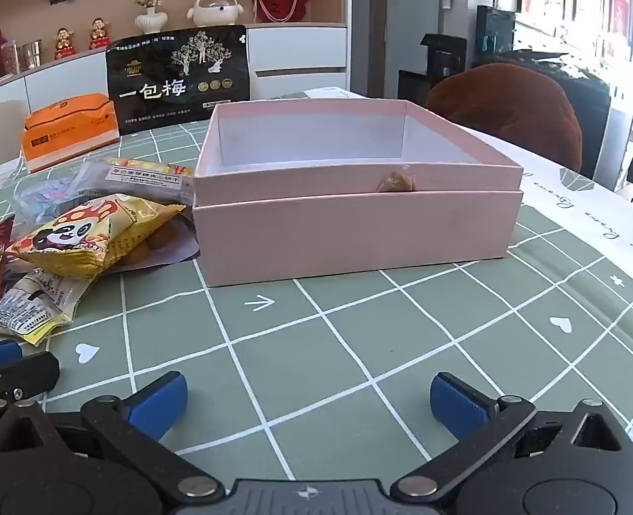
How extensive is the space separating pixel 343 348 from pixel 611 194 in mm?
377

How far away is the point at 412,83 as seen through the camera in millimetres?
2104

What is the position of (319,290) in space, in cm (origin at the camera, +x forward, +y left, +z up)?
(20.6, -0.2, -1.8)

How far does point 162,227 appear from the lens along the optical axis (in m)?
0.247

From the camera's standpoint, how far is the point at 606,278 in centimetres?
22.0

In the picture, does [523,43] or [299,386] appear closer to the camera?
[299,386]

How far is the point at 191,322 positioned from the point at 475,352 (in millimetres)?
144

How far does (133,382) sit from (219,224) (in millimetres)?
91

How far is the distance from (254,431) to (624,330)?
8.94 inches

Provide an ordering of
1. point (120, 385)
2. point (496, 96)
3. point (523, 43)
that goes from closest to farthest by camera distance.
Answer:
point (120, 385) → point (496, 96) → point (523, 43)

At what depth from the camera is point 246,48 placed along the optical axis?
555 mm

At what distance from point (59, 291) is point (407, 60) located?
3.007 meters

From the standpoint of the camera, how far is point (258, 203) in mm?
188

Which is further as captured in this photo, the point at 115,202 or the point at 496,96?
the point at 496,96

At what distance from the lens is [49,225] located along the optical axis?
19.3 cm

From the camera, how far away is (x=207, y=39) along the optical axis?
52.1 cm

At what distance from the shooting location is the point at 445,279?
0.215 m

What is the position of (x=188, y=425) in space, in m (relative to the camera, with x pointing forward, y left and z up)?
(0.133, 0.052, -0.067)

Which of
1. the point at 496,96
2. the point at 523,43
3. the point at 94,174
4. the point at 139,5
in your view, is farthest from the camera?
the point at 523,43

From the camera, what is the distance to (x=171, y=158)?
1.302 ft

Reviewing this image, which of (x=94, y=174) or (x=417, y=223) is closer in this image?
(x=417, y=223)

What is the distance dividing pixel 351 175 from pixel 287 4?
163.8 cm

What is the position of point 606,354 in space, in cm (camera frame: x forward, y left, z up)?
(16.0, -16.7, -5.1)
